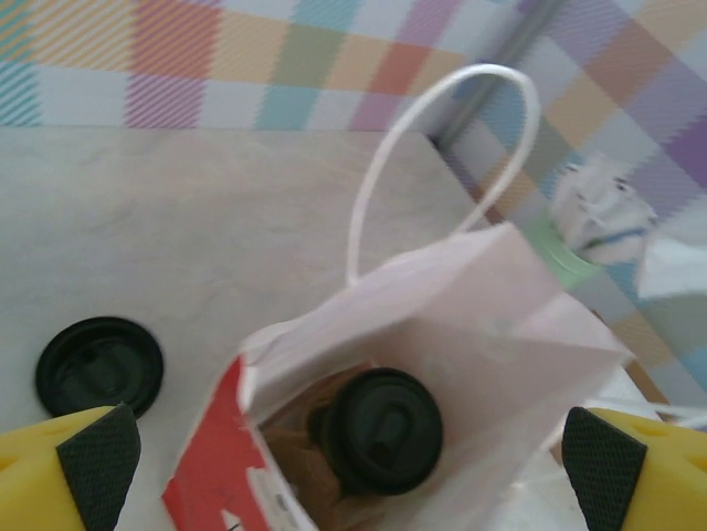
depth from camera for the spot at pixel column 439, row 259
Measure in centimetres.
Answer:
Roughly 26.4 cm from the viewpoint.
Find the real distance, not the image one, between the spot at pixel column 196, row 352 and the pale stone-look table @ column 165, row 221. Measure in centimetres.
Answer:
Approximately 15.9 cm.
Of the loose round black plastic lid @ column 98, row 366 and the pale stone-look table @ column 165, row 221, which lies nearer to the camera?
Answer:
It's the loose round black plastic lid.
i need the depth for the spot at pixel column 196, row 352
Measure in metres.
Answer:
The depth is 0.415 m.
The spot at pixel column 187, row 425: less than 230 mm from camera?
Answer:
no
